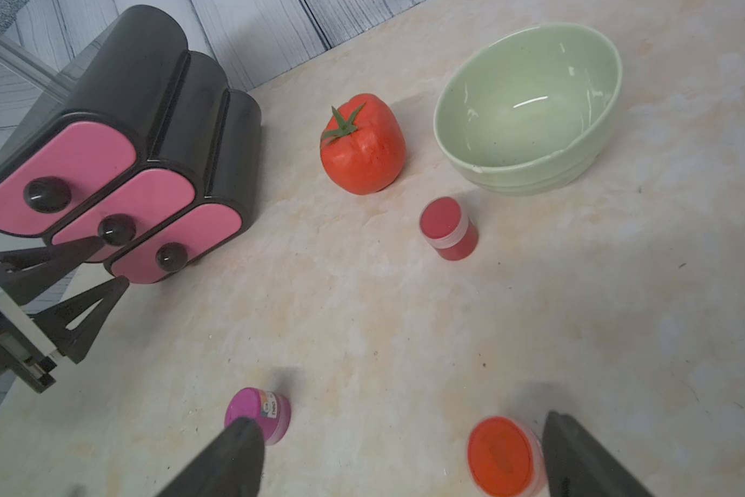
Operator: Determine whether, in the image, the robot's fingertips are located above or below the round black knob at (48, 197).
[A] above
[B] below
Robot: [B]
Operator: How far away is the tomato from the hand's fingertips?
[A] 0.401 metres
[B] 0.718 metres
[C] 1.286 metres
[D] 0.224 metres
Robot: [D]
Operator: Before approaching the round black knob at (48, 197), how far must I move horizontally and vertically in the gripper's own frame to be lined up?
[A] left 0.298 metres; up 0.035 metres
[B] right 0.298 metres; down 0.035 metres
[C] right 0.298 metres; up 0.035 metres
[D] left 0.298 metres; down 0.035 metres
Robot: [D]
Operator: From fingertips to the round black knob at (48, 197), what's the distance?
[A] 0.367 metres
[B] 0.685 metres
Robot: [A]
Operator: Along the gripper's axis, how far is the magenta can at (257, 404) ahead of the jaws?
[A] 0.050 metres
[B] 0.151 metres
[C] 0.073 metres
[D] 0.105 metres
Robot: [D]
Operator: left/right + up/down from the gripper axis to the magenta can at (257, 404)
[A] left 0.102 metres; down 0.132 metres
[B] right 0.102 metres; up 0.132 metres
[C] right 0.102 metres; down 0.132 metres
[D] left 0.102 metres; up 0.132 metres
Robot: [A]
